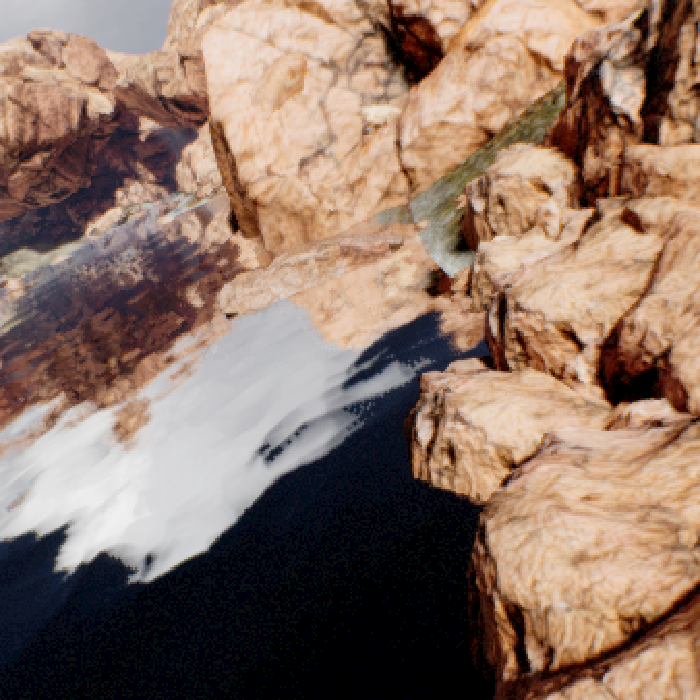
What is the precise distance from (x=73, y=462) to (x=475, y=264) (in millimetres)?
22859

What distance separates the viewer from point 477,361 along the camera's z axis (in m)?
26.6

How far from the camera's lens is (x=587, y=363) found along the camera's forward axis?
2114cm

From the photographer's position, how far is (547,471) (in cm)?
1375

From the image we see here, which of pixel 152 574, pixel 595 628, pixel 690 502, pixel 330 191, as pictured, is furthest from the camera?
pixel 330 191

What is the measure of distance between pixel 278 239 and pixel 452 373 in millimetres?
37049

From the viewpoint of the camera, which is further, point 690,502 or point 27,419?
point 27,419

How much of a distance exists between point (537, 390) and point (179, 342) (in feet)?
99.1

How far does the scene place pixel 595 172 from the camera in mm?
28551

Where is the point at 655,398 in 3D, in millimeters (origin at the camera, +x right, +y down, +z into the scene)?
(7558, 1278, 17854)

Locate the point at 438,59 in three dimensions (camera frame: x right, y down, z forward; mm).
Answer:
(6978, -24379, 58356)

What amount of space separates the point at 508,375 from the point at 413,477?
494 cm

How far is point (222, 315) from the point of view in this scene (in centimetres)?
4731

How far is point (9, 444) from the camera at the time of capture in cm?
4088

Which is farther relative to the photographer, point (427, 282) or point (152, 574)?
point (427, 282)

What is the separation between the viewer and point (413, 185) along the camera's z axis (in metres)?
54.3

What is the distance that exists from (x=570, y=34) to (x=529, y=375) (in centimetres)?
3919

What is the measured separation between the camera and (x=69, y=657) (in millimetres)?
19792

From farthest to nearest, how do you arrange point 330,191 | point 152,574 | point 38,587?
point 330,191 → point 38,587 → point 152,574

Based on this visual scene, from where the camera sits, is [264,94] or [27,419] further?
[264,94]

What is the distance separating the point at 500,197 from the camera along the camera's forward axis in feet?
109

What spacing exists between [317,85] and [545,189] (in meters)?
37.1

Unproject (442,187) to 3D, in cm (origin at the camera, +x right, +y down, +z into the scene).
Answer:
(639, -1179, 5036)
